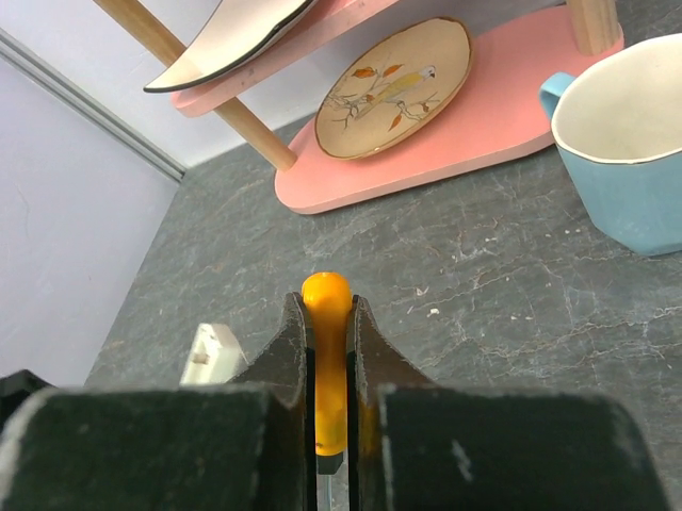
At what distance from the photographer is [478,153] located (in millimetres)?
363

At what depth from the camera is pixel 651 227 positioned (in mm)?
225

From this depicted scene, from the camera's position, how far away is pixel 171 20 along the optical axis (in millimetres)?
602

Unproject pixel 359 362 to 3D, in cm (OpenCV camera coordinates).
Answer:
(0.5, 2.4, 9.6)

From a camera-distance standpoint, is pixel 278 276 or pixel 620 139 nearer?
pixel 620 139

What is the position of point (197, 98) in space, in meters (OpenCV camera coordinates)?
(-0.126, -0.141, 0.370)

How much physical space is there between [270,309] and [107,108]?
601 millimetres

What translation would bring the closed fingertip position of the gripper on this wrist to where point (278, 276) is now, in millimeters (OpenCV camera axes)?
(-69, 6, 345)

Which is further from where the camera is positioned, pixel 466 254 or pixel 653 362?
pixel 466 254

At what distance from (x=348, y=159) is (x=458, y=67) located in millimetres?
138

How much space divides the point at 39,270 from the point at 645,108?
829 mm

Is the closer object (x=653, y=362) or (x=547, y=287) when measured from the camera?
(x=653, y=362)

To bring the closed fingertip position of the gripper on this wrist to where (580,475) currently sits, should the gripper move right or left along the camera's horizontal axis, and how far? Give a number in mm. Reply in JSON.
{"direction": "right", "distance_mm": 20}

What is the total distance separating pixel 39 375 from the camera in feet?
2.223

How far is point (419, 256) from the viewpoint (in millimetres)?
384

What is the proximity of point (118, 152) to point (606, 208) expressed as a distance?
0.863 metres

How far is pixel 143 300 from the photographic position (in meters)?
0.683

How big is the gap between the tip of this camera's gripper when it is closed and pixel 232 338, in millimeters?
155

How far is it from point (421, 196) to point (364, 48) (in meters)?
0.273

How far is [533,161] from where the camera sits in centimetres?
35.9

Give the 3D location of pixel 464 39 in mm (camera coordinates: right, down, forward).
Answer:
(125, -217, 414)

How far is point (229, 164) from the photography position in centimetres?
74.8

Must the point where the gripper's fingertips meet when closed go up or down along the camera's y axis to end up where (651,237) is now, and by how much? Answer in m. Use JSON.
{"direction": "up", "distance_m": 0.029}

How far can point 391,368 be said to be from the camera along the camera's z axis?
0.301ft

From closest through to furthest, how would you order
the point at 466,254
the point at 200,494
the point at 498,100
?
the point at 200,494 → the point at 466,254 → the point at 498,100

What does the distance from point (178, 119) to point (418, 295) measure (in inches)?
25.06

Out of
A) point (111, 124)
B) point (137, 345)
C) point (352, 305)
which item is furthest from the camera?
point (111, 124)
